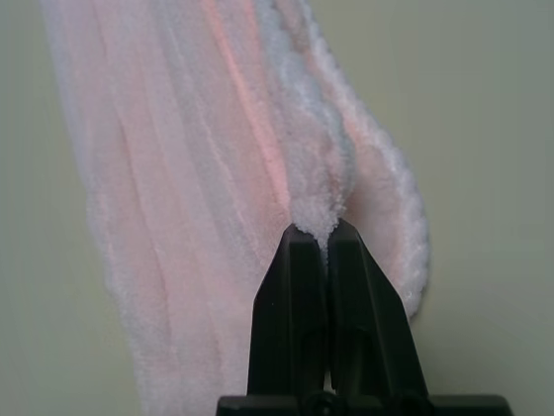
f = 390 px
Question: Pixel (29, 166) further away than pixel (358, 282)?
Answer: Yep.

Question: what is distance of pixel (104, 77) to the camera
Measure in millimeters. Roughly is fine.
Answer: 178 mm.

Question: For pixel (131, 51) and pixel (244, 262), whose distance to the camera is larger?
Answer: Pixel (131, 51).

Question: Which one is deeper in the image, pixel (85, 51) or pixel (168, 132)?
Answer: Pixel (85, 51).

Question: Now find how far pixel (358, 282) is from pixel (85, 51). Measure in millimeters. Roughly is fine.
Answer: 178 mm.

